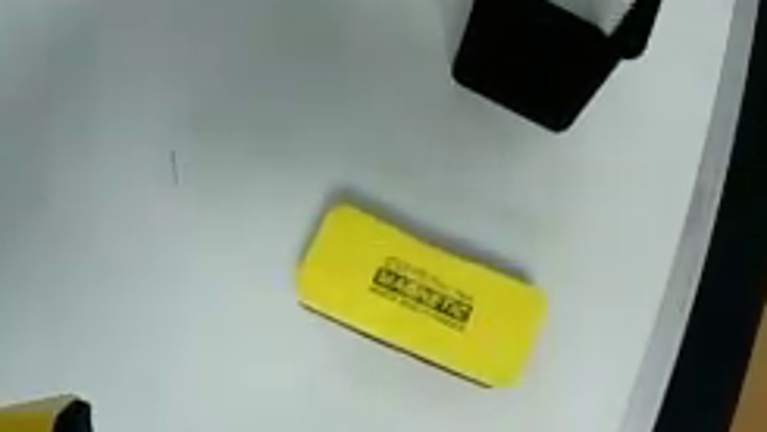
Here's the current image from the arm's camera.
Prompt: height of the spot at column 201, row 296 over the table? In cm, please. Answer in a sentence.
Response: Measured up from the table, the spot at column 201, row 296 is at 0.0cm.

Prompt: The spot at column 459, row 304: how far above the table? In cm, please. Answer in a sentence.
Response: Measured up from the table, the spot at column 459, row 304 is at 2.9cm.

